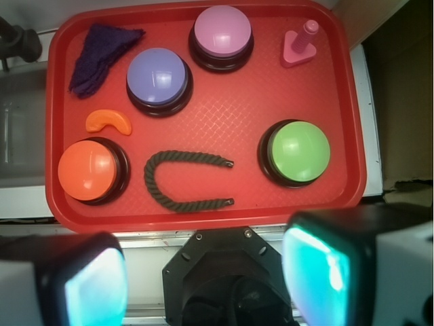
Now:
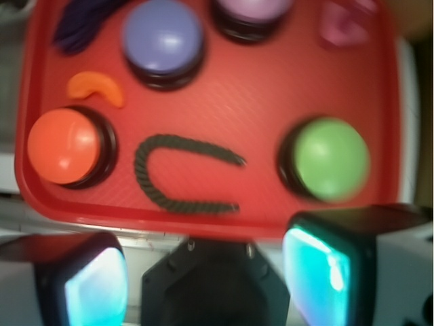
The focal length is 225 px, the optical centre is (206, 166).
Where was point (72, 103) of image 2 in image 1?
[90, 136]
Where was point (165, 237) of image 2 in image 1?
[177, 234]
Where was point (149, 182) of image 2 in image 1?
[158, 190]
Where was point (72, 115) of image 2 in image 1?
[91, 145]
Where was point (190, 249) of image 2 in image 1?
[198, 241]
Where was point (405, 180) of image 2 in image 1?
[371, 162]
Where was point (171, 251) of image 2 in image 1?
[183, 245]
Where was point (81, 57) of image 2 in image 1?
[93, 98]
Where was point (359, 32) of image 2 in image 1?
[311, 49]
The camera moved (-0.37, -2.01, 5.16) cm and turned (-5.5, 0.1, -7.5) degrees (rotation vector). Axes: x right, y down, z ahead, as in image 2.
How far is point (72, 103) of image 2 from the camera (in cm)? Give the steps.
Same point in image 1: (90, 136)
Lens distortion: small
With the camera's turn undone = (90, 136) rotated by (5.5, -0.1, 7.5) degrees = (94, 98)
Shift in x = 94 - 72 = 22 px
Pixels from centre = 94 - 206 = -112 px
Depth = (focal length · move right - pixels from centre · move ahead) / shift = (225 · (-0.37) - (-112) · 5.16) / 22 = (-83.25 - (-577.92)) / 22 = 494.67 / 22 = 22.5 cm
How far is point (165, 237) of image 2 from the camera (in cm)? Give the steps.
Same point in image 1: (177, 234)
Lens distortion: small
With the camera's turn undone = (177, 234) rotated by (5.5, -0.1, 7.5) degrees = (170, 207)
Shift in y = 207 - 237 = -30 px
Pixels from centre = 207 - 166 = 41 px
Depth = (focal length · move down - pixels from centre · move ahead) / shift = (225 · (-2.01) - 41 · 5.16) / (-30) = (-452.25 - 211.56) / (-30) = -663.81 / (-30) = 22.1 cm
